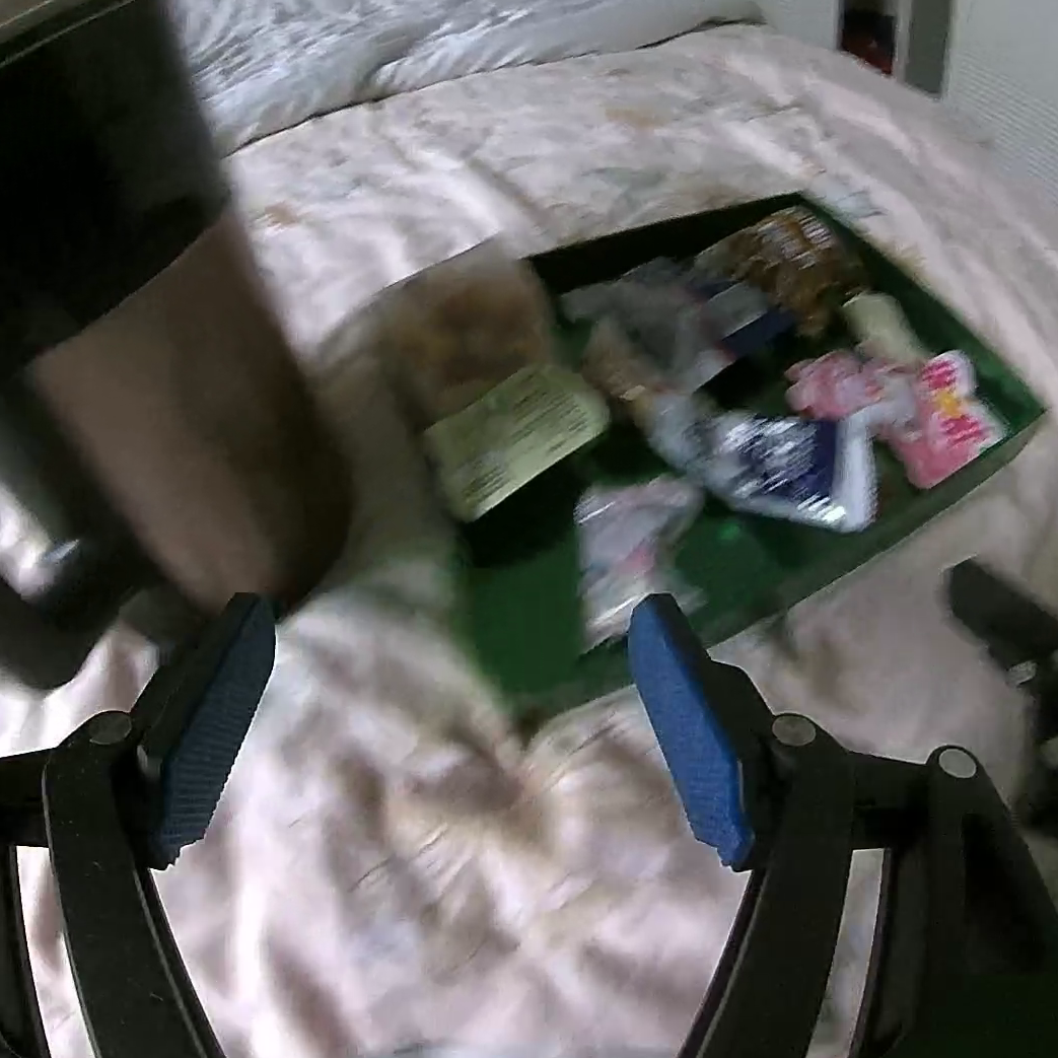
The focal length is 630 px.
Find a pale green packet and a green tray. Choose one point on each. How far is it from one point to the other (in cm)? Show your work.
Pale green packet: pixel (542, 413), depth: about 24.2 cm
Green tray: pixel (536, 651), depth: about 21.6 cm
Offset across the image: about 8.7 cm
Depth offset = 24.2 - 21.6 = 2.6 cm
Total distance = sqrt(offset across the image^2 + depth offset^2) = sqrt(8.7^2 + 2.6^2) = 9.1 cm
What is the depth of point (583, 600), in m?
0.22
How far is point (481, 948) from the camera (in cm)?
14.7
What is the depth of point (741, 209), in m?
0.34
